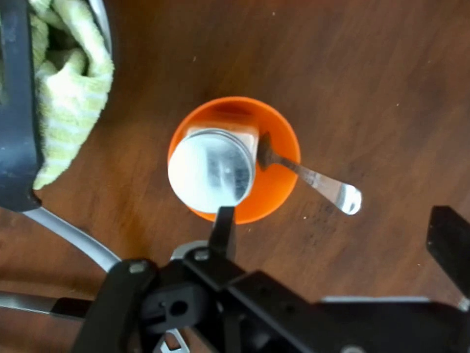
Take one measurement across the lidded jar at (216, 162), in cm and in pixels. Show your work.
Physical span ≈ 4.6 cm
Opposite edges: (170, 158), (255, 166)
Span in pixels = √((255 - 170)² + (166 - 158)²) = 85 px
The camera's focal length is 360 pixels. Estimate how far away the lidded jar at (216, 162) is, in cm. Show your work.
Depth = focal length · physical span / span in pixels = 360 · 4.6 / 85 = 19.5 cm
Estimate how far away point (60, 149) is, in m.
0.182
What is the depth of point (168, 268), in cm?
11.7
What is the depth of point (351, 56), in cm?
28.7
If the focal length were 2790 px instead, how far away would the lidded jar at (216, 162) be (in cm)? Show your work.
Depth = focal length · physical span / span in pixels = 2790 · 4.6 / 85 = 151.0 cm
